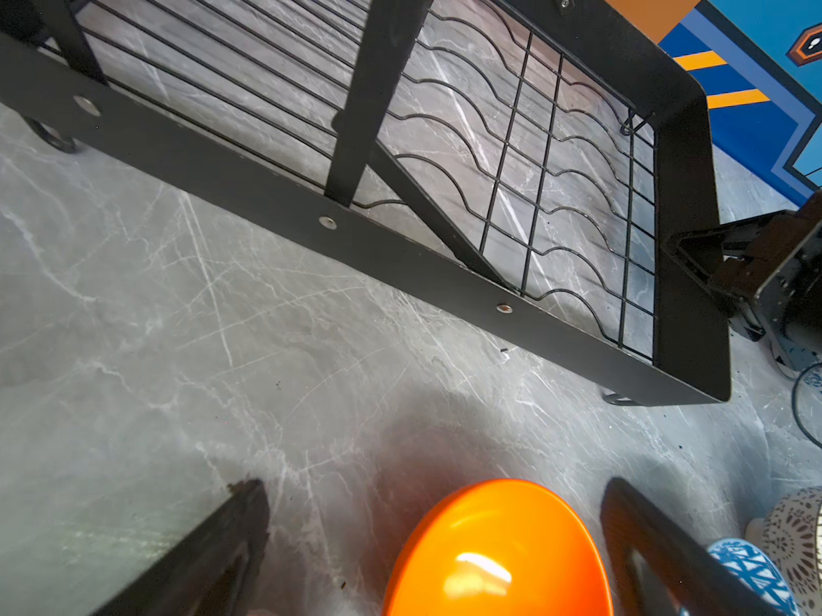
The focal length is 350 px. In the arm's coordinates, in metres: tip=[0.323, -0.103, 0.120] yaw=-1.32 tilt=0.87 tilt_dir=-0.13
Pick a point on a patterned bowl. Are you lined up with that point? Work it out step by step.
Patterned bowl: pixel (743, 559)
Spot straight below the gripper: (353, 464)
Offset right in the image ≈ 0.235 m
Offset up in the image ≈ -0.056 m
Image right, in the arm's axes = (cos(yaw), sin(yaw)) = (cos(-1.32), sin(-1.32)) = (0.248, -0.969)
Image up, in the arm's axes = (-sin(yaw), cos(yaw)) = (0.969, 0.248)
Move = offset right × image right + offset up × image up = 0.235 × (0.248, -0.969) + (-0.056) × (0.969, 0.248) = (0.004, -0.242) m
Target = tip + move = (0.323, -0.103) + (0.004, -0.242) = (0.327, -0.345) m
Length of the move = √(0.004² + (-0.242)²) = 0.242 m
Lined up (within 0.02 m)? 0.242 ≥ 0.02, so no
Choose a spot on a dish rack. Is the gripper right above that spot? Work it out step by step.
Dish rack: pixel (475, 146)
Spot straight below the gripper: (353, 464)
Offset right in the image ≈ 0.078 m
Offset up in the image ≈ 0.217 m
Image right, in the arm's axes = (cos(yaw), sin(yaw)) = (cos(-1.32), sin(-1.32)) = (0.248, -0.969)
Image up, in the arm's axes = (-sin(yaw), cos(yaw)) = (0.969, 0.248)
Move = offset right × image right + offset up × image up = 0.078 × (0.248, -0.969) + 0.217 × (0.969, 0.248) = (0.230, -0.022) m
Target = tip + move = (0.323, -0.103) + (0.230, -0.022) = (0.553, -0.125) m
Length of the move = √(0.230² + (-0.022)²) = 0.231 m
Lined up (within 0.02 m)? 0.231 ≥ 0.02, so no
